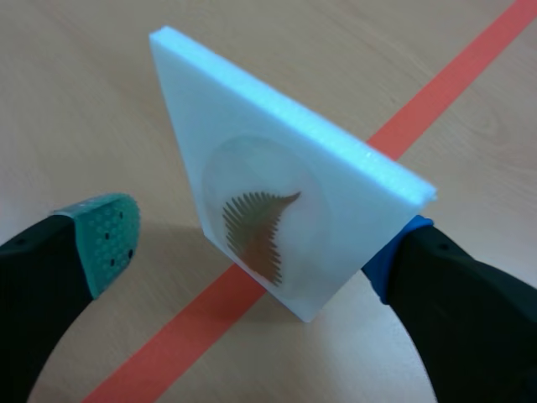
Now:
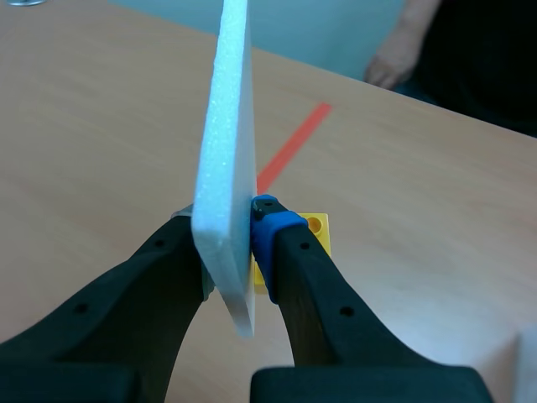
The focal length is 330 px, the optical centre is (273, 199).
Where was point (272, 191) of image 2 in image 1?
[446, 120]
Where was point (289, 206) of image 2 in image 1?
[474, 151]
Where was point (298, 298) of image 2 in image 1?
on the gripper
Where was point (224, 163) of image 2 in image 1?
moved
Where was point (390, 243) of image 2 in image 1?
out of view
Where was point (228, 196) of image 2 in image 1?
moved
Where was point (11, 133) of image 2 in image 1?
out of view
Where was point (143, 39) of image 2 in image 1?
out of view
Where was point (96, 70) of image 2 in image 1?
out of view
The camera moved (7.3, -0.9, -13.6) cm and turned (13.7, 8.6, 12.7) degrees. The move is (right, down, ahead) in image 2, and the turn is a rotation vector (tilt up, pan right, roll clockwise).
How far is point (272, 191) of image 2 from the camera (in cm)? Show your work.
Match in image 1: (446, 120)
Lens distortion: small
With the camera's turn undone = (446, 120) rotated by (-13.7, -8.6, -12.7) degrees = (371, 175)
Shift in x = 371 − 272 = 99 px
Pixels from centre = 371 − 273 = 98 px
Depth = (focal length × move right − pixels from centre × move ahead) / shift = (330 × 7.3 − 98 × (-13.6)) / 99 = (2409 − (-1332.8)) / 99 = 3741.8 / 99 = 37.8 cm
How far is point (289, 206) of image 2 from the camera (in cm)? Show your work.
Match in image 1: (474, 151)
Lens distortion: small
With the camera's turn undone = (474, 151) rotated by (-13.7, -8.6, -12.7) degrees = (403, 196)
Shift in x = 403 − 289 = 114 px
Pixels from centre = 403 − 273 = 130 px
Depth = (focal length × move right − pixels from centre × move ahead) / shift = (330 × 7.3 − 130 × (-13.6)) / 114 = (2409 − (-1768)) / 114 = 4177 / 114 = 36.6 cm
